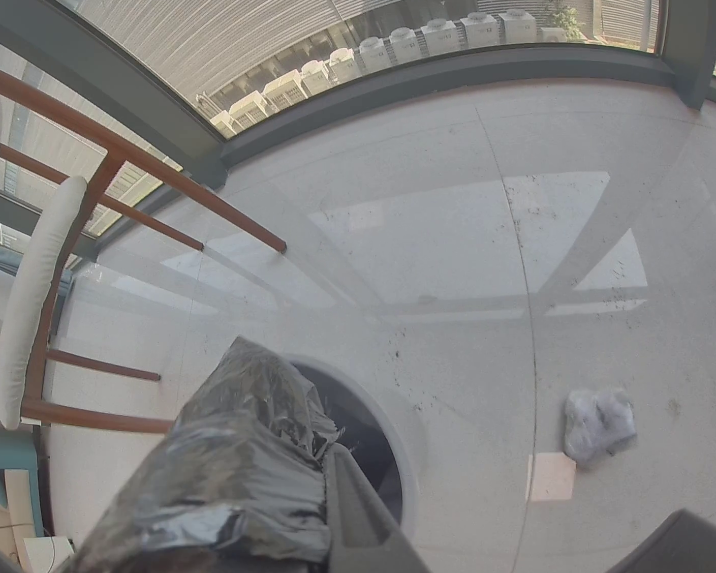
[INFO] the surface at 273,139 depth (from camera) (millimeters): 710
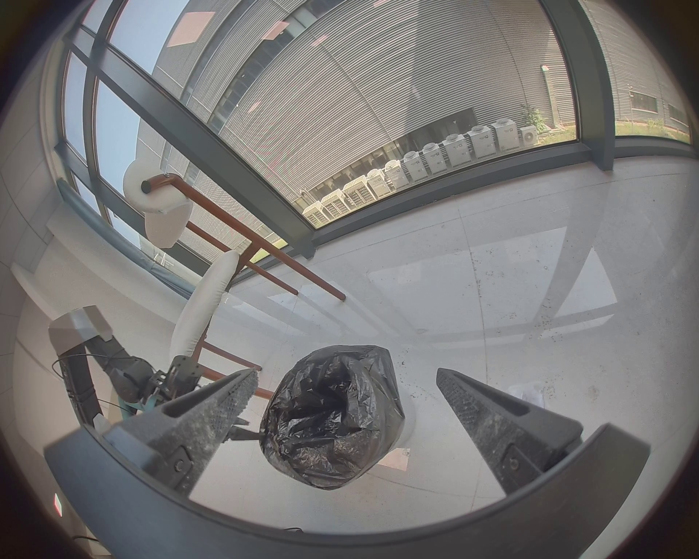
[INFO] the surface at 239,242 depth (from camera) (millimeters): 1287
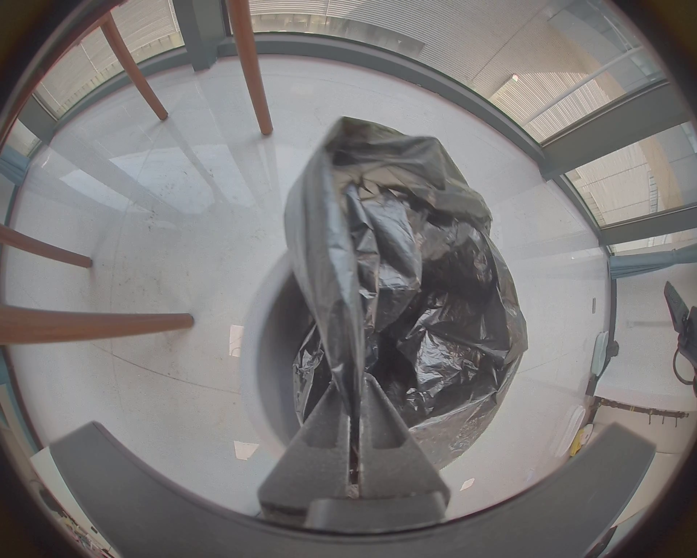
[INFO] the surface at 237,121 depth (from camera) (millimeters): 315
